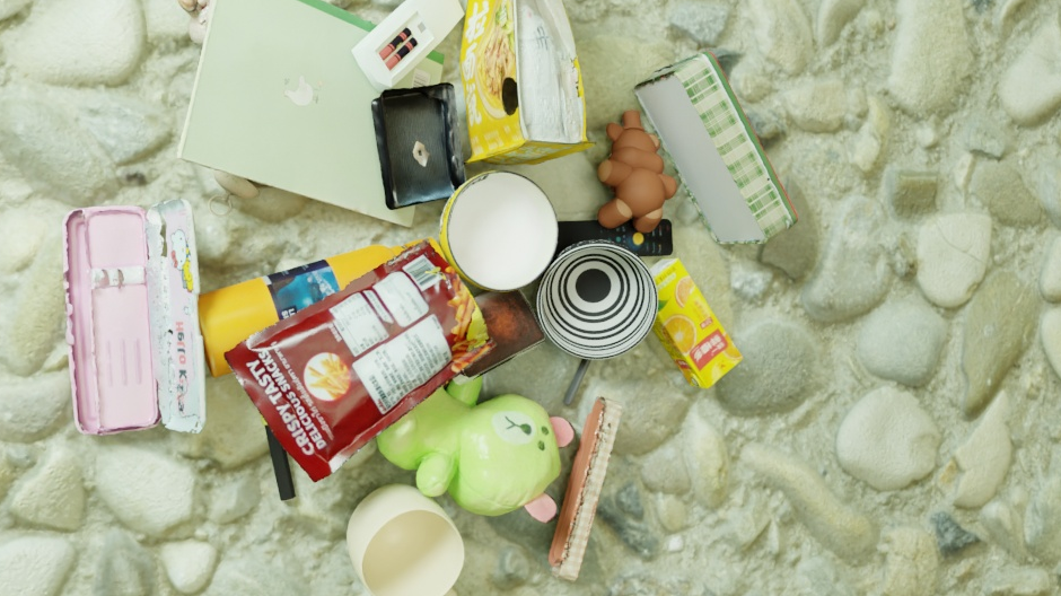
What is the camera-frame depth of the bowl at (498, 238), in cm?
102.5
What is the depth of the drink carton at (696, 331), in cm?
110.9
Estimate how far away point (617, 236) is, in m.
1.086
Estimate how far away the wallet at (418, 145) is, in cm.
100.7
